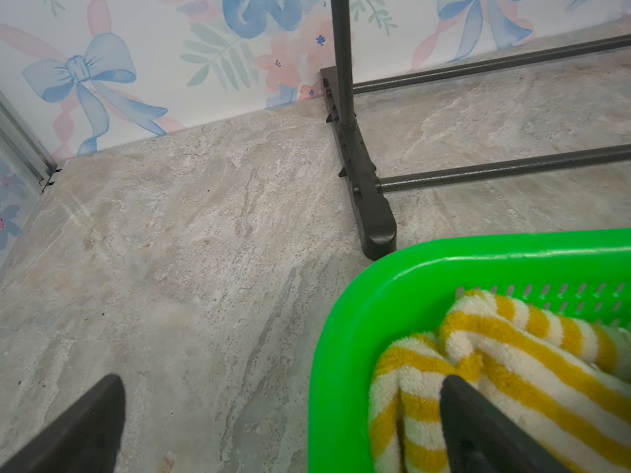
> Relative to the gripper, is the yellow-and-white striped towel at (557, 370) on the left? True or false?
false
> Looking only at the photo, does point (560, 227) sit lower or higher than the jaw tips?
In the photo, point (560, 227) appears higher than the jaw tips.
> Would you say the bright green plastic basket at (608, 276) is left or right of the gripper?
Right, I think.
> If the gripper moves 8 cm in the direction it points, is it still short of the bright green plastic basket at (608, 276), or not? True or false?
false
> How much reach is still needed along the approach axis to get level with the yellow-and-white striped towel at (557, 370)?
2.0 cm more.
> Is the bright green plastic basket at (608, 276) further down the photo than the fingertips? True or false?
False.
